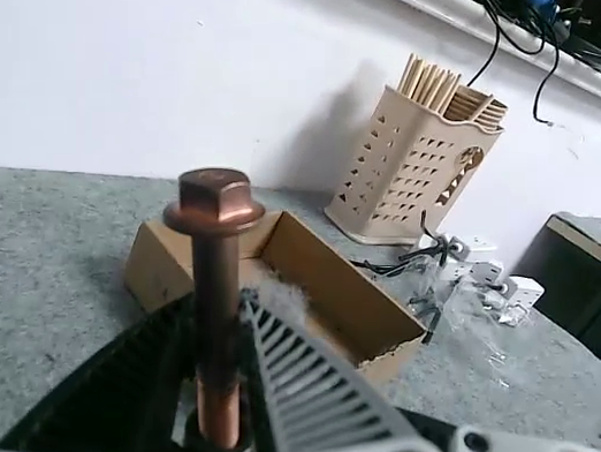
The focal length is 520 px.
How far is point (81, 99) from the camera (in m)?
0.441
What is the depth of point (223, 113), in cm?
52.9
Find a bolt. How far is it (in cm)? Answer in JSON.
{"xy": [213, 273], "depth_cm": 10.5}
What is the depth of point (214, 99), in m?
0.514
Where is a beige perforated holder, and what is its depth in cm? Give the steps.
Position in the image: (423, 152)
Endpoints: (372, 244), (440, 117)
Span in the image = √((440 − 372)² + (244 − 117)²) = 144 px
True span ≈ 15.8 cm
Distance from the camera = focal length × true span ÷ span in the image = 520 × 15.8 ÷ 144 = 57.1 cm
